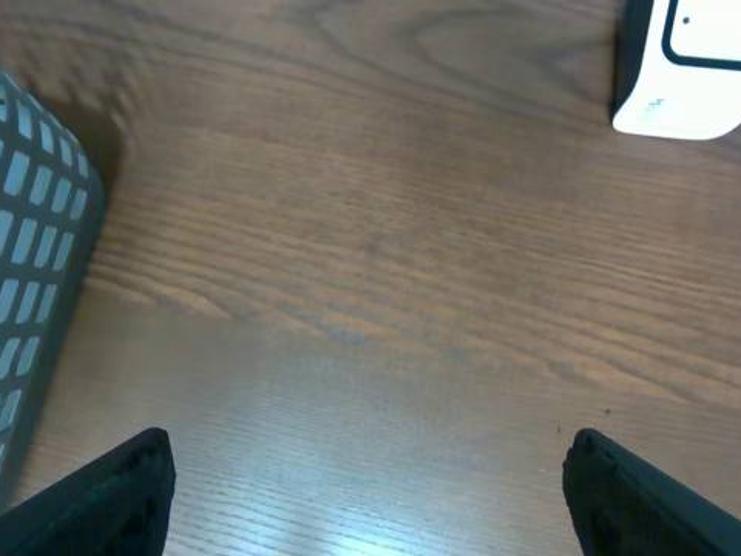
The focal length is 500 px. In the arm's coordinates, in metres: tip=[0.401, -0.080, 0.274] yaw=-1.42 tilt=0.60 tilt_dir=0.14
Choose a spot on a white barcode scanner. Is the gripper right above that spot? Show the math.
White barcode scanner: at (701, 45)
Where the gripper would land: (364, 375)
Error right in the image ≈ 0.222 m
Error up in the image ≈ 0.220 m
Image right, in the arm's axes = (cos(yaw), sin(yaw)) = (cos(-1.42), sin(-1.42)) = (0.150, -0.989)
Image up, in the arm's axes = (-sin(yaw), cos(yaw)) = (0.989, 0.150)
Move = error right × image right + error up × image up = 0.222 × (0.150, -0.989) + 0.220 × (0.989, 0.150) = (0.251, -0.187) m
Goal = tip + move = (0.401, -0.080) + (0.251, -0.187) = (0.652, -0.267) m
Distance to move = √(0.251² + (-0.187)²) = 0.313 m
Lined up (within 0.02 m)? 0.313 ≥ 0.02, so no
